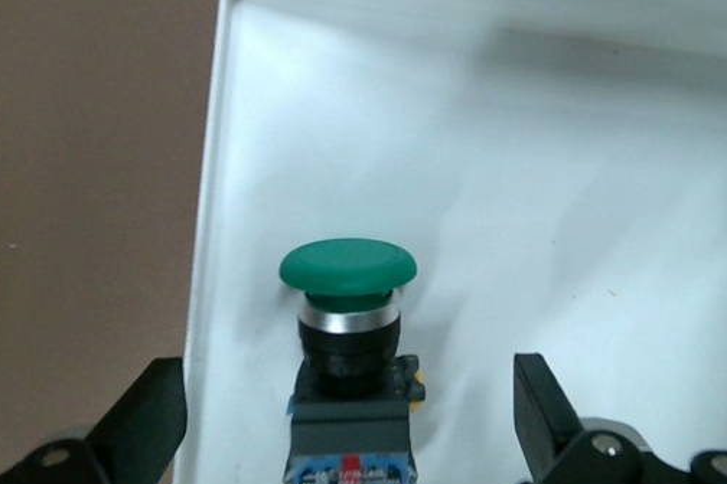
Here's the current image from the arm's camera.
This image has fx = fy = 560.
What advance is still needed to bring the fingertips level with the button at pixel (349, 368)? 12mm
